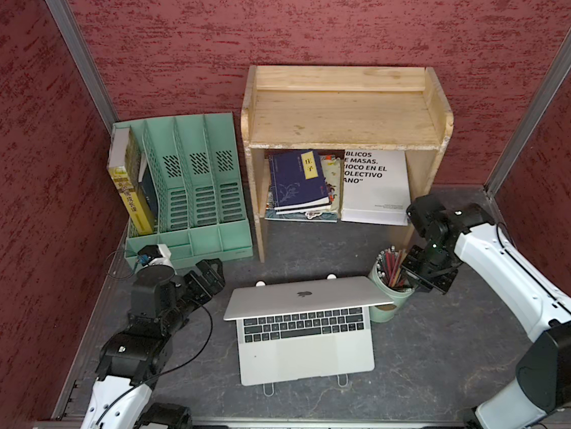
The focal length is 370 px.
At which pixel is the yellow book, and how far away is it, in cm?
(124, 162), 91.2 cm
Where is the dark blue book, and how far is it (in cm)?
(297, 179), 90.8 cm
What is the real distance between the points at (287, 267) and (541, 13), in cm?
87.5
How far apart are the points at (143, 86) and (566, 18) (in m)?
1.065
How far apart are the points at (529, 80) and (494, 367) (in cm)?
74.4
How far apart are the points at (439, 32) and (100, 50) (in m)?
0.834
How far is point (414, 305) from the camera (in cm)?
96.3
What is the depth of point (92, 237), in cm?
98.9
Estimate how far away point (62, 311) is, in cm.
87.0
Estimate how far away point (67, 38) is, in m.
0.866
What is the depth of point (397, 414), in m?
0.800
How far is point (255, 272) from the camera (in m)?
1.025
